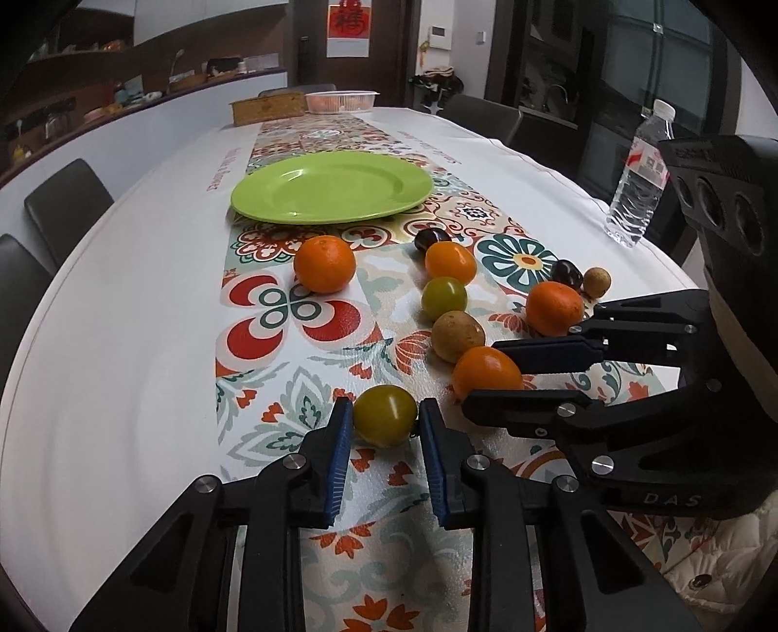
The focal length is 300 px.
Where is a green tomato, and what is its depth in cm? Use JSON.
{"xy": [384, 411], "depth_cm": 11.2}
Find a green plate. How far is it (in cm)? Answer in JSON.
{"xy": [330, 187], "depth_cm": 30.2}
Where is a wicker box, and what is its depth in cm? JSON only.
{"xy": [290, 104], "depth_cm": 75.0}
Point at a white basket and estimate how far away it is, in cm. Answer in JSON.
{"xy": [344, 99], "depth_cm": 77.7}
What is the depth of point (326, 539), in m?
0.097
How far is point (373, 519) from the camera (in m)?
0.105
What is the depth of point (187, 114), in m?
1.156
